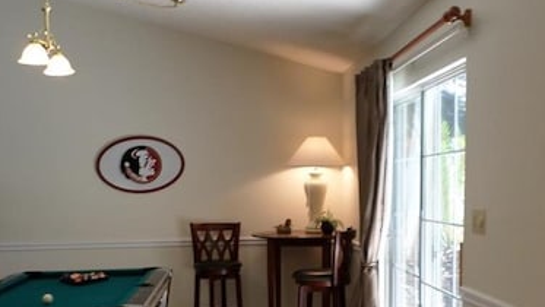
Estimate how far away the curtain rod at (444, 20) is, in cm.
306.4
